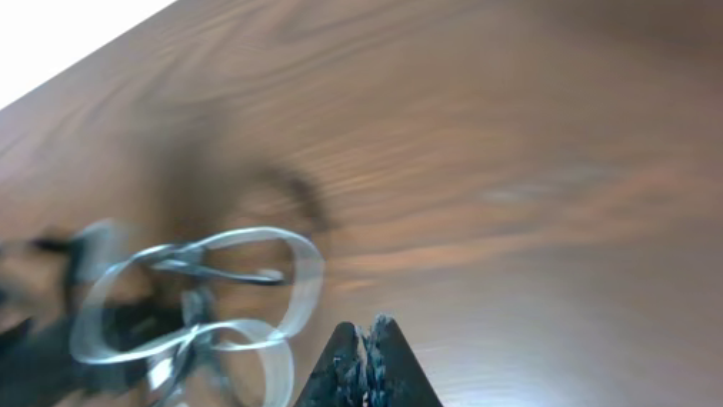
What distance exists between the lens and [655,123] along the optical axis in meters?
0.30

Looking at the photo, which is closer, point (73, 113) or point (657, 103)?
point (657, 103)

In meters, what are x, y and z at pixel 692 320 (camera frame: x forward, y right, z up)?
(0.280, 0.198, -0.070)

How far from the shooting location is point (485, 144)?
345 millimetres

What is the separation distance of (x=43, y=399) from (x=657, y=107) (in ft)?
1.49

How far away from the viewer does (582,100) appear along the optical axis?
319 millimetres

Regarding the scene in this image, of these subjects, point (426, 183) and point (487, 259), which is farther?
point (426, 183)

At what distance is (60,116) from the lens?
1.933 ft

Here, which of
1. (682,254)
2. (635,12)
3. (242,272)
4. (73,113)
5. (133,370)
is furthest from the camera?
(73,113)

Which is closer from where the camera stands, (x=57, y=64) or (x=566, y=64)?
(x=566, y=64)

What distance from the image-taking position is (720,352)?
0.893 feet

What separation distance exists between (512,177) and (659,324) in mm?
128

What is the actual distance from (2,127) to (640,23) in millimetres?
783

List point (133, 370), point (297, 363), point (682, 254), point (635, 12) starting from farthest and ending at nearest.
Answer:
point (297, 363)
point (133, 370)
point (635, 12)
point (682, 254)

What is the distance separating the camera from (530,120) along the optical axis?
0.33 meters

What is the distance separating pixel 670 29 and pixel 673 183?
10.1cm

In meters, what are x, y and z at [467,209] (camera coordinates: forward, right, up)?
(0.346, 0.079, -0.004)

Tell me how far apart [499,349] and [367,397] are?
285 mm

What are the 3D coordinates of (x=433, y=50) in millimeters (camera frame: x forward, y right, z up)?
(371, 58, 123)

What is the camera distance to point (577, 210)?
12.32 inches

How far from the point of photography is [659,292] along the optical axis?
0.946ft

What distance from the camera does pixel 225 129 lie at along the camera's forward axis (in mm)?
461

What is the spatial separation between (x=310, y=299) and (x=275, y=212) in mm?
86
